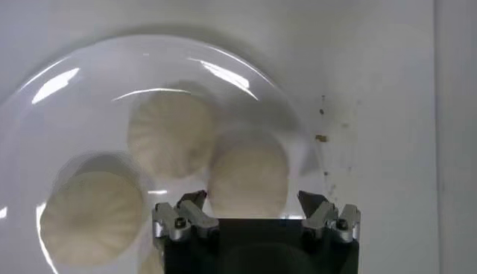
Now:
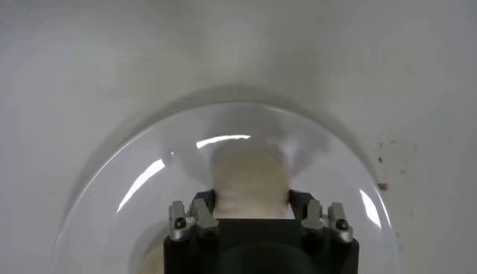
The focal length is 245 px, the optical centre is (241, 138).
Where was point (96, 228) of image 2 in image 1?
[19, 154]
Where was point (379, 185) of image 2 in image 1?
[319, 136]
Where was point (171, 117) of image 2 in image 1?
[100, 46]
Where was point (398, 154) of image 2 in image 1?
[341, 107]
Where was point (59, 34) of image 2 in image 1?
out of view
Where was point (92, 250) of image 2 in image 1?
[14, 175]
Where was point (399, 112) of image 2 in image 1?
[345, 66]
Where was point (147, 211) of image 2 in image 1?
[75, 143]
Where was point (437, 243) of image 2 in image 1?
[374, 198]
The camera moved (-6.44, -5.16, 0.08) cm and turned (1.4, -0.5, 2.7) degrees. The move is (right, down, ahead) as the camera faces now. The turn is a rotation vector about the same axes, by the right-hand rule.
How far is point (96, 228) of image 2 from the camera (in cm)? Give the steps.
Match in image 1: (19, 154)
Lens distortion: small
With the camera's turn undone = (19, 154) rotated by (-1.4, 0.5, -2.7) degrees = (23, 170)
Shift in x = 23 - 96 = -73 px
Pixels from centre = 23 - 241 = -218 px
Depth = (focal length · move right - pixels from centre · move ahead) / shift = (245 · (-6.44) - (-218) · 0.08) / (-73) = (-1577.8 - (-17.44)) / (-73) = -1560.36 / (-73) = 21.4 cm
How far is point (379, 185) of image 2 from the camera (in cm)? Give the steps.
Match in image 1: (319, 136)
Lens distortion: small
With the camera's turn undone = (319, 136) rotated by (-1.4, 0.5, -2.7) degrees = (321, 138)
Shift in x = 321 - 379 = -58 px
Pixels from centre = 321 - 241 = 80 px
Depth = (focal length · move right - pixels from centre · move ahead) / shift = (245 · (-6.44) - 80 · 0.08) / (-58) = (-1577.8 - 6.4) / (-58) = -1584.2 / (-58) = 27.3 cm
